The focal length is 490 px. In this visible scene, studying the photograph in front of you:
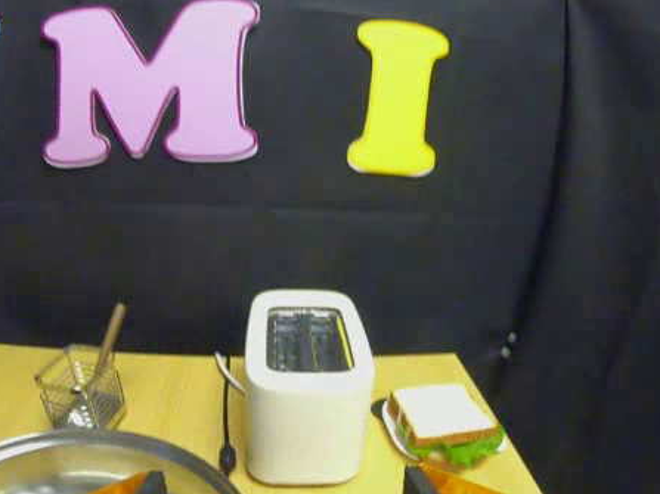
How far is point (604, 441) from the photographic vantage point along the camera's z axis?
0.784 m

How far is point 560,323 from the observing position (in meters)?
0.910

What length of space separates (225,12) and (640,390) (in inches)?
42.07

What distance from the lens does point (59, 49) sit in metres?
0.636

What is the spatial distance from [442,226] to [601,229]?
32.9cm

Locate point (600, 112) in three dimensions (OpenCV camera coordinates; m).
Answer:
(0.549, -0.310, 0.806)

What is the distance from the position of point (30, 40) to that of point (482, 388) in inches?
49.50

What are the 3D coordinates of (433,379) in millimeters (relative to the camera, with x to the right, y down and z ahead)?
(161, 225, 683)

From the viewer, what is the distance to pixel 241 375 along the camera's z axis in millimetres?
681

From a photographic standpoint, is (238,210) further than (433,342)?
No

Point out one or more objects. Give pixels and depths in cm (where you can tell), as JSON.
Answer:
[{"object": "plate", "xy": [394, 434], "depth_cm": 53.6}, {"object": "steel pot", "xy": [25, 484]}, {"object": "white toaster", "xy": [306, 385], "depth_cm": 41.4}, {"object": "stick", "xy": [111, 334], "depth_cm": 55.1}]

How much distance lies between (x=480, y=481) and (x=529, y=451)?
2.038 ft

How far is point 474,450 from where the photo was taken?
476mm

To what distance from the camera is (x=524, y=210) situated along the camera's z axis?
0.910m

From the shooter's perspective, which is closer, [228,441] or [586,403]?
[228,441]

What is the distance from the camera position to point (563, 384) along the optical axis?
89.6 centimetres

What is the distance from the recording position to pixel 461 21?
0.763m

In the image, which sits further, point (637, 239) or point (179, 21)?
point (637, 239)
